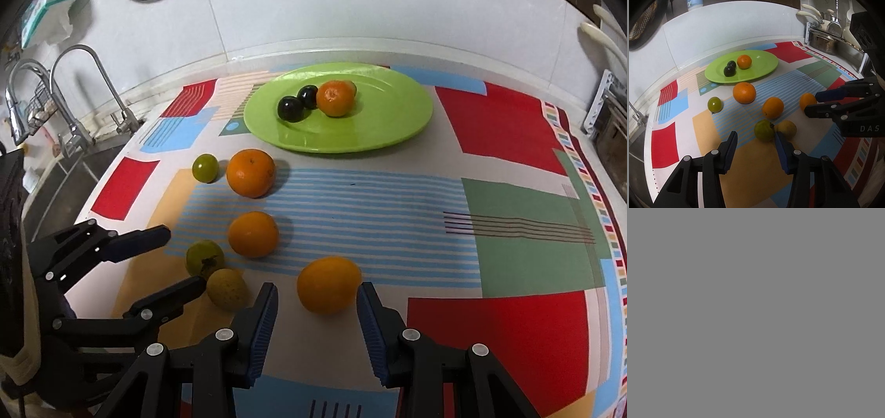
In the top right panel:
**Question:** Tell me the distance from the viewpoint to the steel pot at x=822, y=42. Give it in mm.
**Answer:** 359

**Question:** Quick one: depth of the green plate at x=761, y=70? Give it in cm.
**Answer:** 23.3

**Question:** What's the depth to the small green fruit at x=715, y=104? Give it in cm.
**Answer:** 15.6

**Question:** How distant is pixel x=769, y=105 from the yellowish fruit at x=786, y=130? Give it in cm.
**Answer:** 4.3

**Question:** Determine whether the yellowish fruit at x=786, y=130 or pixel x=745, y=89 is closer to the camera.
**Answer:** yellowish fruit at x=786, y=130

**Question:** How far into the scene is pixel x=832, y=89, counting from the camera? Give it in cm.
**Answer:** 11.7

